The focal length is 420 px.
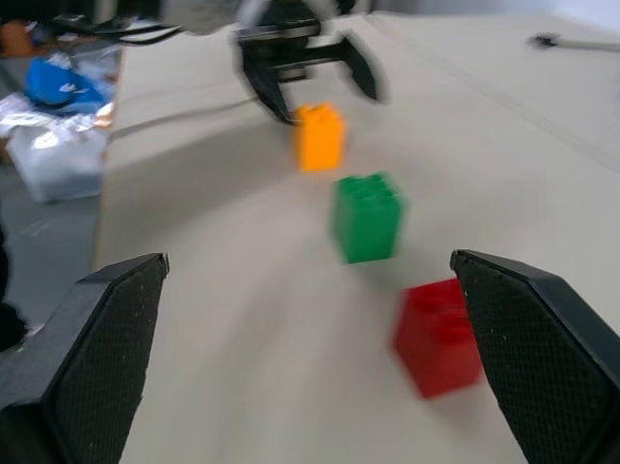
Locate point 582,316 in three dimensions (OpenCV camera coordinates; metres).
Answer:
(0.044, 0.014, 0.069)

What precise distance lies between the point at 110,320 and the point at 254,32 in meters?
0.294

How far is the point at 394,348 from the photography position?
198 millimetres

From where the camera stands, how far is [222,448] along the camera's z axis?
158 mm

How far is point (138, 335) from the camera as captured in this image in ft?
0.263

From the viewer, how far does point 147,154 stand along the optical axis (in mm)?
328

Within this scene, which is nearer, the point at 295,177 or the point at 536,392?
the point at 536,392

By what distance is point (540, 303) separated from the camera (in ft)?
0.236

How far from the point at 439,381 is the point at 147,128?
31.6cm

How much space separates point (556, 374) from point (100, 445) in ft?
0.237

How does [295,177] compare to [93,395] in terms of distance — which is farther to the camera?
[295,177]

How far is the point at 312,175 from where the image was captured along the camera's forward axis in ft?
1.034

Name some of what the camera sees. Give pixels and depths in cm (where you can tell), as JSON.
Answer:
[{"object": "red cube", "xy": [440, 336]}, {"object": "green cube", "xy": [368, 216], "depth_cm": 22.4}]

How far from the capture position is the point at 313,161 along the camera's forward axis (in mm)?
319

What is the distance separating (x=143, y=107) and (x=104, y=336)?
1.260 feet

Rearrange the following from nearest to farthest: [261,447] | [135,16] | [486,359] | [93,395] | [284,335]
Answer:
[93,395]
[486,359]
[261,447]
[284,335]
[135,16]

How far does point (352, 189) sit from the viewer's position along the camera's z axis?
0.233 metres

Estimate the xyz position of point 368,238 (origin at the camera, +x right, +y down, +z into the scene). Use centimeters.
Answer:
(3.1, 0.4, 23.2)
